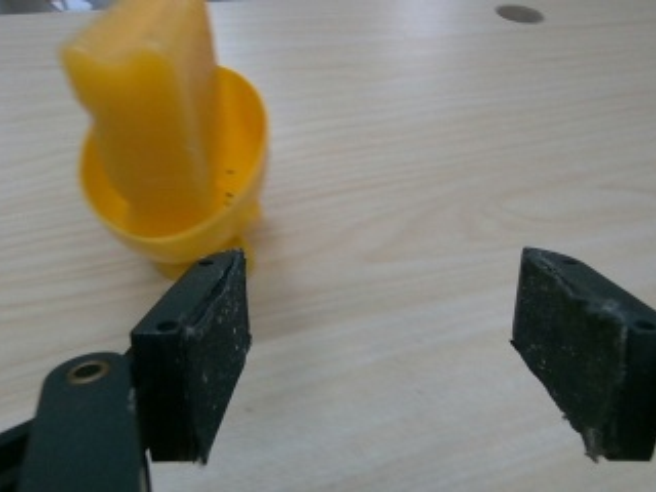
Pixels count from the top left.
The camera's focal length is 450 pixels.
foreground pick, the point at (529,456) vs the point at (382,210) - the point at (529,456)
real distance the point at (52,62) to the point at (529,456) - 40.6 cm
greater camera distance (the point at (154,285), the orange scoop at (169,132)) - the point at (154,285)
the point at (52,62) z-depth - 34.9 cm
